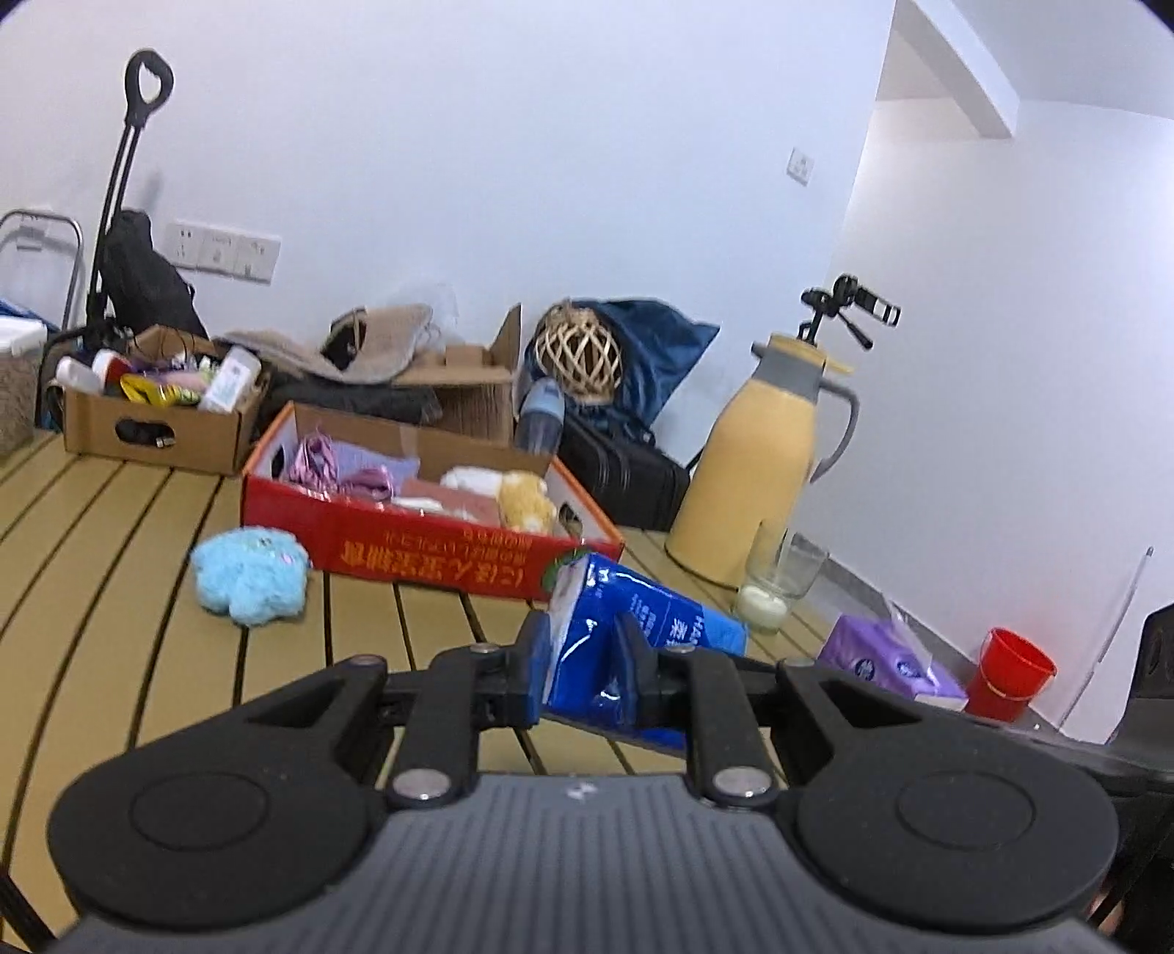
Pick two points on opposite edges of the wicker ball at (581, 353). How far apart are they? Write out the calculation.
Actual span ~ 21.3 cm
Edges: (542, 317), (617, 386)
Span in pixels = sqrt((617 - 542)**2 + (386 - 317)**2) = 102 px
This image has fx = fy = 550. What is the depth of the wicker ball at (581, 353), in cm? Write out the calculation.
Depth = focal length * actual span / span in pixels = 550 * 21.3 / 102 = 114.9 cm
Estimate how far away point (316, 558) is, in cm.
39.2
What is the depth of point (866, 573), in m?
2.132
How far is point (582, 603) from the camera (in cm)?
15.5
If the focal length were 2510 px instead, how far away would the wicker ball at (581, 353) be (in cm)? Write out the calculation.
Depth = focal length * actual span / span in pixels = 2510 * 21.3 / 102 = 524.1 cm
